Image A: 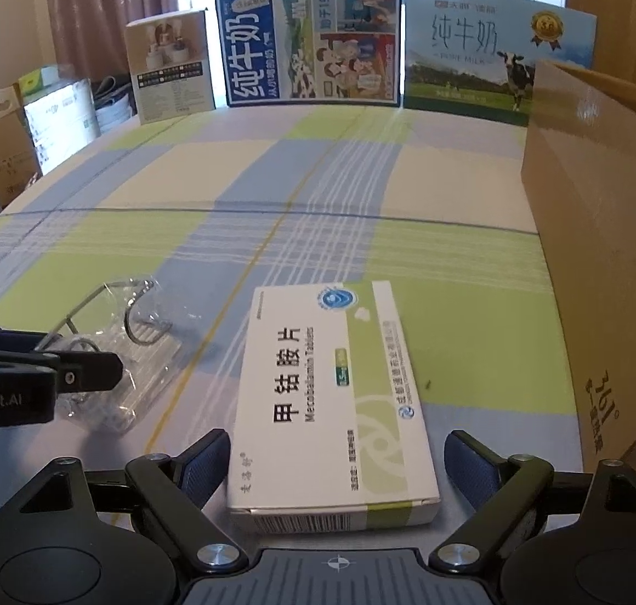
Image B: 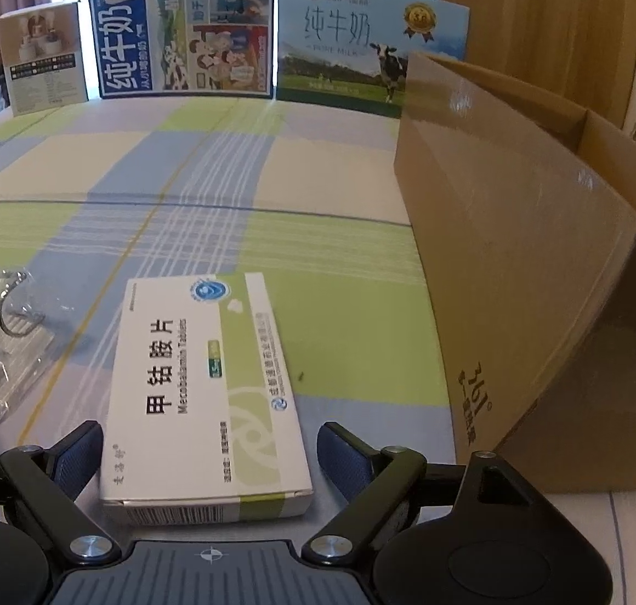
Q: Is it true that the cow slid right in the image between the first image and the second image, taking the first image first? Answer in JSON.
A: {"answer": "no"}
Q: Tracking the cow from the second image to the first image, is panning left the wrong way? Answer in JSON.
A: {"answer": "yes"}
